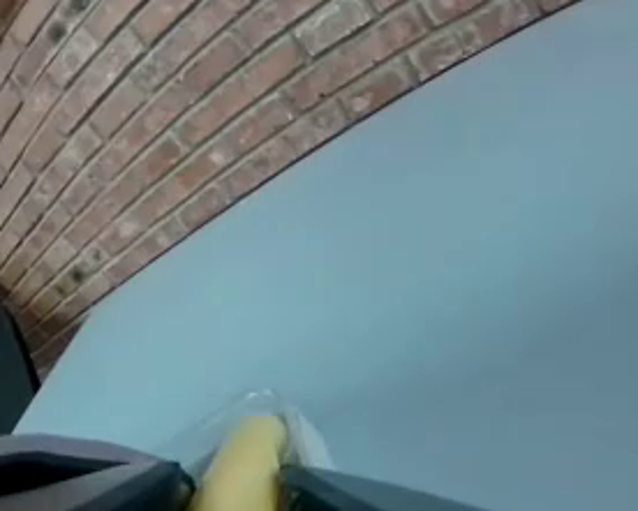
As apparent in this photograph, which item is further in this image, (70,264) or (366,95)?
(70,264)

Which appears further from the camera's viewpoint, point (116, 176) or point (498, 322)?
point (116, 176)

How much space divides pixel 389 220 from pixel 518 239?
0.393 ft

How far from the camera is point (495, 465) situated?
13.8 cm

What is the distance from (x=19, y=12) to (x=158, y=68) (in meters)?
0.289

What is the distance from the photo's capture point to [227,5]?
45.9 cm

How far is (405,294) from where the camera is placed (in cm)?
24.5

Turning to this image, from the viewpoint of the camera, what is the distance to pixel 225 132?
558 mm

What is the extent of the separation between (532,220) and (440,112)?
0.842ft

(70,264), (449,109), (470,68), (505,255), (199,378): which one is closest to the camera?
(505,255)

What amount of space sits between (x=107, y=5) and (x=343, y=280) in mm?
560

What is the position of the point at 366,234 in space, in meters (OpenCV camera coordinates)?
(0.043, -0.019, 0.326)

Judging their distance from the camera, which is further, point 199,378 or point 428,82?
point 428,82

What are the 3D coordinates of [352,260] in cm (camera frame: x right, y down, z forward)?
(2.9, 0.4, 31.0)

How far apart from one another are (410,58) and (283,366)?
49.6cm

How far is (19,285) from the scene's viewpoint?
692 mm

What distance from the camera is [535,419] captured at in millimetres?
143

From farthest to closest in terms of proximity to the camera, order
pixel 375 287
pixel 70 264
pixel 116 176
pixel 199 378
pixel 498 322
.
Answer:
pixel 70 264
pixel 116 176
pixel 199 378
pixel 375 287
pixel 498 322

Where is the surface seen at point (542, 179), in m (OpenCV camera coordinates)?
(0.167, -0.058, 0.251)

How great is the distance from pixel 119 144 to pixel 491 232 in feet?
1.936

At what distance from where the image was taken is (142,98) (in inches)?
20.17

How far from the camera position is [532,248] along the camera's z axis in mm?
213

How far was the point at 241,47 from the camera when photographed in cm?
49.2
